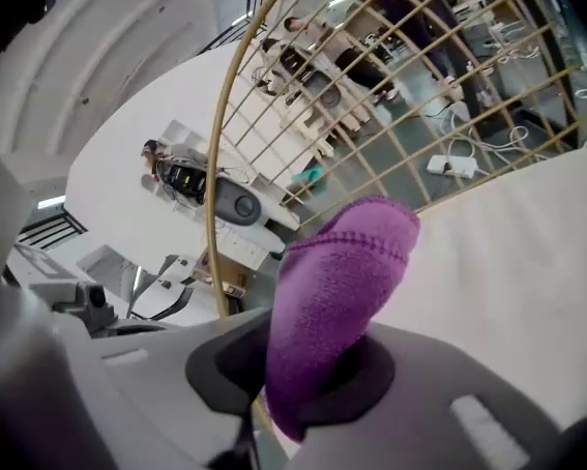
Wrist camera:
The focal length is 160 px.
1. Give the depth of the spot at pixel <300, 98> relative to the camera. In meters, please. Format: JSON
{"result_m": 1.440}
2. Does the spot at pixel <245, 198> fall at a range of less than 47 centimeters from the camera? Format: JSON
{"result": false}
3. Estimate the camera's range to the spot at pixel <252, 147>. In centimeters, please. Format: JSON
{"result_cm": 177.3}
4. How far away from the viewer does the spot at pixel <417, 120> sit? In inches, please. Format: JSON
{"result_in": 30.7}
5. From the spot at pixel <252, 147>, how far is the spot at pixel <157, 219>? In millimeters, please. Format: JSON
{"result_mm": 1564}
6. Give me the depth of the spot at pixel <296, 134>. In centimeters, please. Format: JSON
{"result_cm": 185.1}
